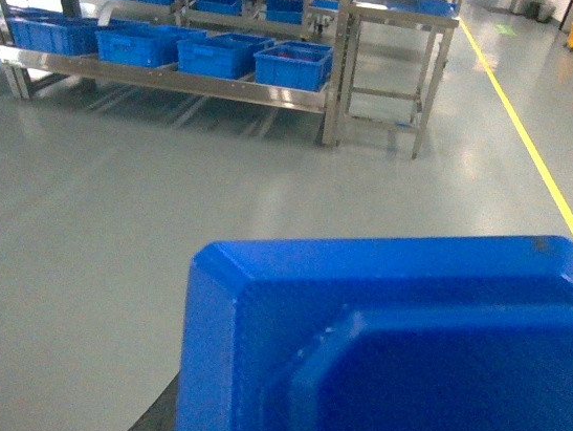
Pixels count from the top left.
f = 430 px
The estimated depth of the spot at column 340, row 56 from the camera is 2.189 meters.
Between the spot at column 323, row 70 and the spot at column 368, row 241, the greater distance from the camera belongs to the spot at column 323, row 70.
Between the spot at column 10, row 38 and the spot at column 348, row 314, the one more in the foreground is the spot at column 348, row 314.
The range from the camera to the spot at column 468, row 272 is 0.072 meters.
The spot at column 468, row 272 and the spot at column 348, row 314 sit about 0.023 meters from each other.
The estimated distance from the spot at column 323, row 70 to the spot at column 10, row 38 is 1.739 meters.
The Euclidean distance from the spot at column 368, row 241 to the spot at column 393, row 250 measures 0.006 meters.
